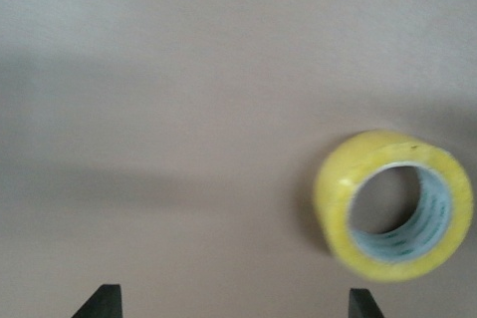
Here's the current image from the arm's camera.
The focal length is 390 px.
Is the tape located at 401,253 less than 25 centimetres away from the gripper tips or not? Yep.
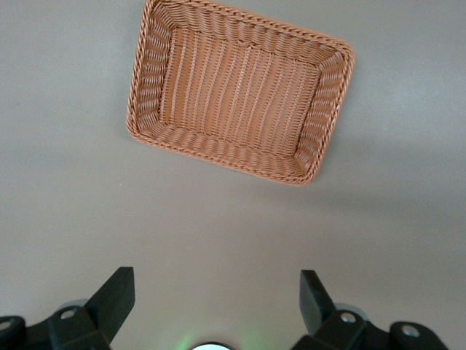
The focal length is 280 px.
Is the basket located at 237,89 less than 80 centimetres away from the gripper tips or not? Yep.
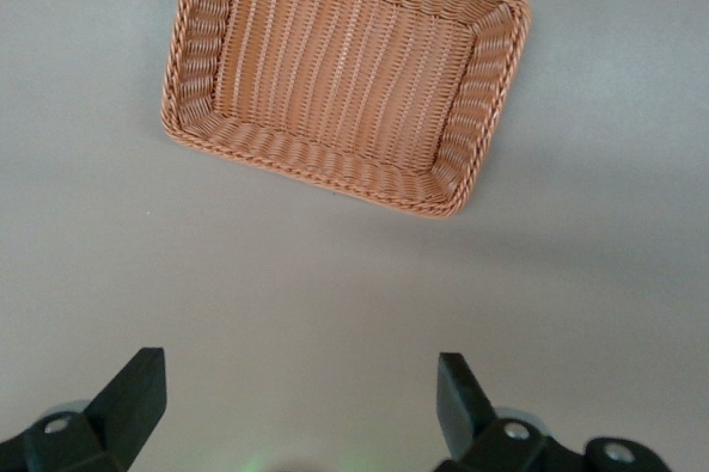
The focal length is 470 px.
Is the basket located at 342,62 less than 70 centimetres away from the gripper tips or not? Yep.
